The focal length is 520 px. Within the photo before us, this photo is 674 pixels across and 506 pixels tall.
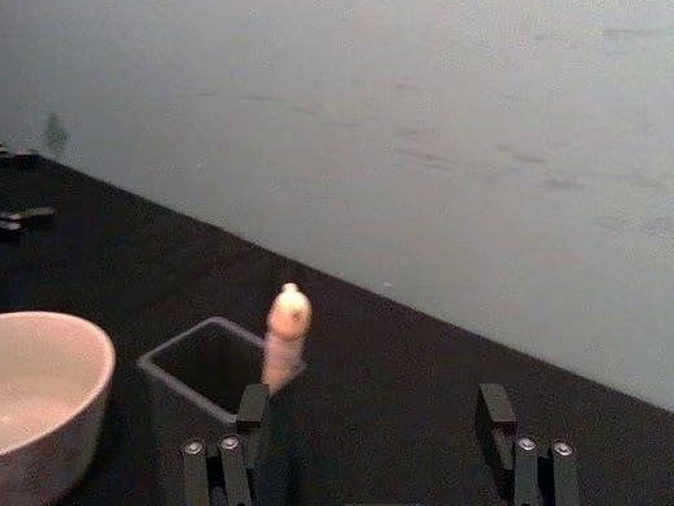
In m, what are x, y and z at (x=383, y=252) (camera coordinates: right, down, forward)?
(0.050, -0.001, 0.541)

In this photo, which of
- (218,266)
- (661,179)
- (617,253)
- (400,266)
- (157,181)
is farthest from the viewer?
(157,181)

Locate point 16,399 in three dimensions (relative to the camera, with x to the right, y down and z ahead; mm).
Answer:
(-215, 98, 350)

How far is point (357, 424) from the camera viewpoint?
39.3 centimetres

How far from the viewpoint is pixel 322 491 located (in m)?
0.341

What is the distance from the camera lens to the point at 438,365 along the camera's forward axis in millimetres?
457

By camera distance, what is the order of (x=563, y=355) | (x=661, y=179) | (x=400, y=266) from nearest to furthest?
(x=661, y=179) < (x=563, y=355) < (x=400, y=266)

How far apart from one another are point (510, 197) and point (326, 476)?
0.273 metres

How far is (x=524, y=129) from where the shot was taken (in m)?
0.419

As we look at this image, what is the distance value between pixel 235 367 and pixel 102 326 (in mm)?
247

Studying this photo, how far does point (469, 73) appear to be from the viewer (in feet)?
1.404

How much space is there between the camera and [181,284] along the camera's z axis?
21.26 inches

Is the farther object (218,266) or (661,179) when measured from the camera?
(218,266)

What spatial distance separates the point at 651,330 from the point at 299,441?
29.9cm

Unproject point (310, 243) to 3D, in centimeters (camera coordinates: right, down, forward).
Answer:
(-3.0, -1.2, 59.5)

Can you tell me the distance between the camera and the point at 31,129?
2.822 ft

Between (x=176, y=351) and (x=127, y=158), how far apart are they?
0.562m

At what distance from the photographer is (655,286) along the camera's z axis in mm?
404

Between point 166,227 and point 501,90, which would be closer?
point 501,90

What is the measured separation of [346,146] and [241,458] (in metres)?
0.423

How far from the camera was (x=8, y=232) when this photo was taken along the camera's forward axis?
15.24 inches

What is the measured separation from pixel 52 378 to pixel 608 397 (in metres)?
0.433

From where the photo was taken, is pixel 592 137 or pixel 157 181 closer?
pixel 592 137
